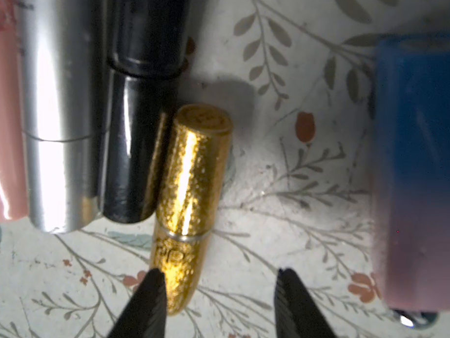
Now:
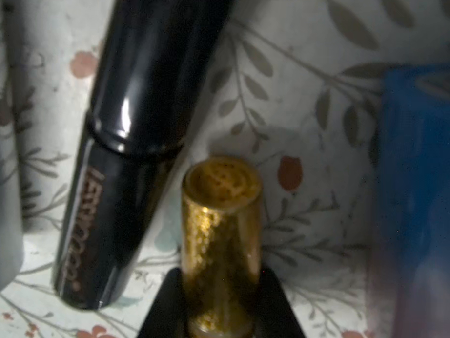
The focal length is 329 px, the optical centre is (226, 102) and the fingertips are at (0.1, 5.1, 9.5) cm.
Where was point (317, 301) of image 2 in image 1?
[329, 244]
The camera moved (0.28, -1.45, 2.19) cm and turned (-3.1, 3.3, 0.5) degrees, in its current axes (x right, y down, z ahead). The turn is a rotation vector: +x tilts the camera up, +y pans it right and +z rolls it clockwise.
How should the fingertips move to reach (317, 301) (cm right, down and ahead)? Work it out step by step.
In image 1: (329, 244)
Lens distortion: small
Corrected for the turn = (329, 244) rotated by (3.1, -3.3, -0.5) degrees = (308, 220)
Disparity in y = 220 − 301 = -81 px
Pixels from centre = 220 − 102 = 118 px
Depth = (focal length × move down − pixels from centre × move ahead) / disparity = (329 × (-1.45) − 118 × 2.19) / (-81) = (-477.05 − 258.42) / (-81) = -735.47 / (-81) = 9.1 cm
Right of the camera ≈ 2.5 cm
Down from the camera ≈ 5.1 cm
Offset = (right, down, depth) − fingertips = (2.5, 5.1, 9.1) − (0.1, 5.1, 9.5) = (2.4, 0.0, -0.4) cm
Between the fingers? maybe
